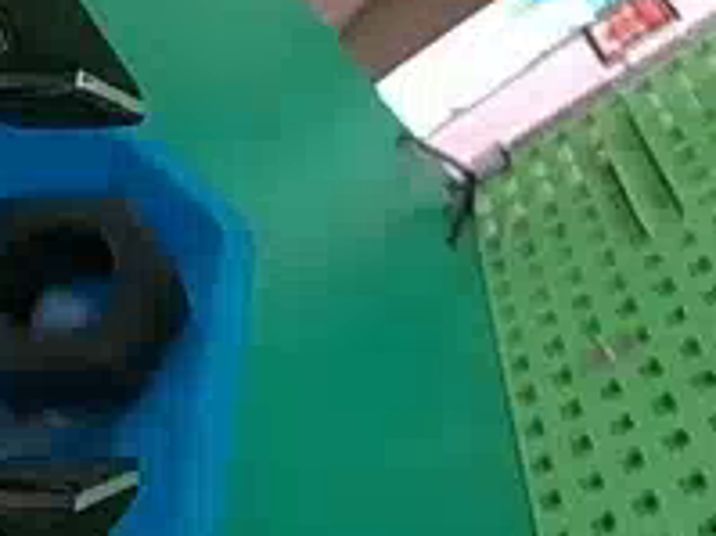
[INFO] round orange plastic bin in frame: NO
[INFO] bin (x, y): (x=232, y=268)
